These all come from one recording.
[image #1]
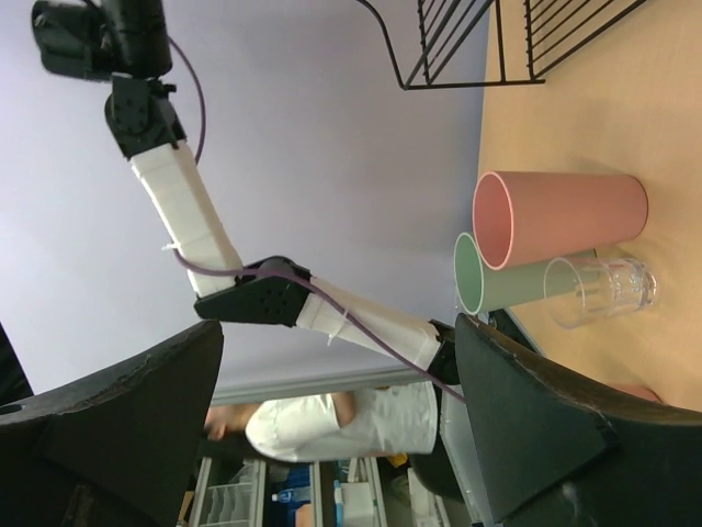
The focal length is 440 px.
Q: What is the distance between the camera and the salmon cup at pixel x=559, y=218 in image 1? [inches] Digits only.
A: 13
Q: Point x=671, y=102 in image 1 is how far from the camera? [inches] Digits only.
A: 13
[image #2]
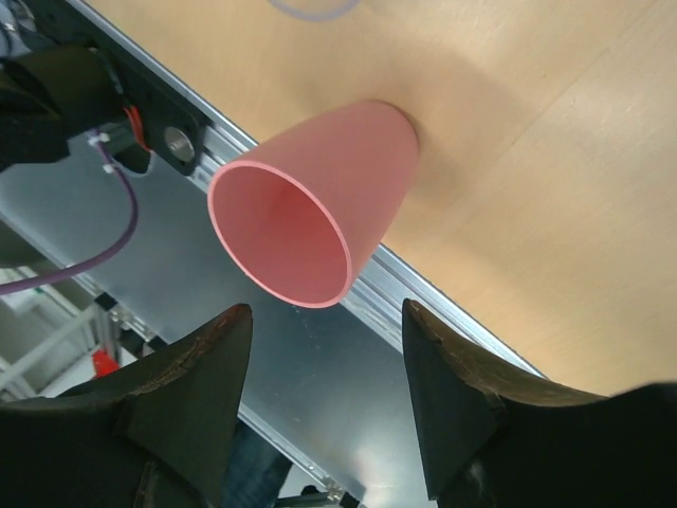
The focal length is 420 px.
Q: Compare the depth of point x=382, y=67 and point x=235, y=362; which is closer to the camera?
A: point x=235, y=362
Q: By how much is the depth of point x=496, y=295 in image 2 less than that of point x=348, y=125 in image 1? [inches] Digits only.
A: 17
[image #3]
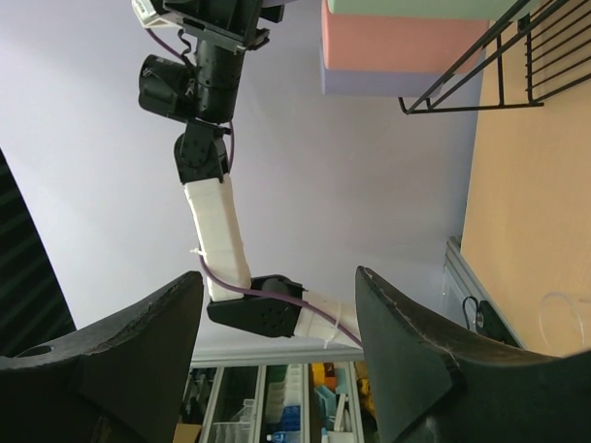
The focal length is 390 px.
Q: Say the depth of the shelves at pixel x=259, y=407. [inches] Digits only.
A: 98
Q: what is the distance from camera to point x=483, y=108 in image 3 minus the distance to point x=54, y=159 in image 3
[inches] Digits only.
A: -11
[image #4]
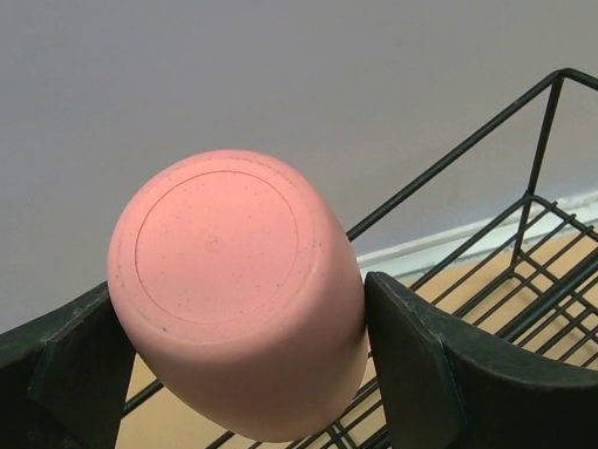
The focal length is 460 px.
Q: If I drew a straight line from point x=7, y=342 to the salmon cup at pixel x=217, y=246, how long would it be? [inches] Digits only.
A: 2
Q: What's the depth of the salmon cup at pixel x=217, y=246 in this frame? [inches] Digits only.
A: 4
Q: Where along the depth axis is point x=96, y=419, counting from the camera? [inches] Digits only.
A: 4
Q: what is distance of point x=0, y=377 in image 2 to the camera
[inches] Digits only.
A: 58
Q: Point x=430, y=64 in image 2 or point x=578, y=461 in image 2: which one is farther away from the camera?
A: point x=430, y=64 in image 2
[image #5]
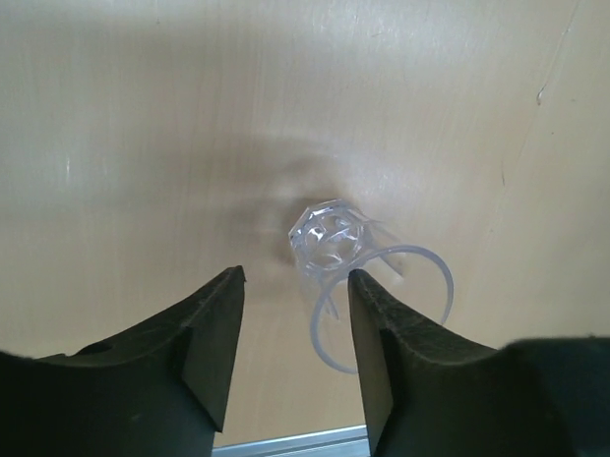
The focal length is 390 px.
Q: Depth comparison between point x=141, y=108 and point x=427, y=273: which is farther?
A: point x=427, y=273
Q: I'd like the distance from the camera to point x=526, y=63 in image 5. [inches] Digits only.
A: 8
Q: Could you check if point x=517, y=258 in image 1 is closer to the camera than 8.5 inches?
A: No.
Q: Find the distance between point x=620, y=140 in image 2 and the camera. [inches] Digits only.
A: 7
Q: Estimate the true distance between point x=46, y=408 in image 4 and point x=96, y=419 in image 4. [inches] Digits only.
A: 1
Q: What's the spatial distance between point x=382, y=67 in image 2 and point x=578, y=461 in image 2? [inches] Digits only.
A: 8
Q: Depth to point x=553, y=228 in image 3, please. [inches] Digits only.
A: 18
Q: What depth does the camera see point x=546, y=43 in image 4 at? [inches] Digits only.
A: 13
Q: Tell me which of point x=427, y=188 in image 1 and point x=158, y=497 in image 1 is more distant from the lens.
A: point x=427, y=188 in image 1
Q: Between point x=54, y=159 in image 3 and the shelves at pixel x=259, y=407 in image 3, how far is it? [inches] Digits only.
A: 87
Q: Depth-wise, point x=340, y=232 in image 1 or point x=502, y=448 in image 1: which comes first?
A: point x=502, y=448 in image 1
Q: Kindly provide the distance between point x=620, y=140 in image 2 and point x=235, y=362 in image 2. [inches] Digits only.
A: 7
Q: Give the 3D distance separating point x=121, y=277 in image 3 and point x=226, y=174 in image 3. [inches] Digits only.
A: 21
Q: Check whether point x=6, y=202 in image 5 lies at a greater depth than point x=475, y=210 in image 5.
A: No.
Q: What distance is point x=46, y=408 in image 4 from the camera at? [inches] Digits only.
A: 3
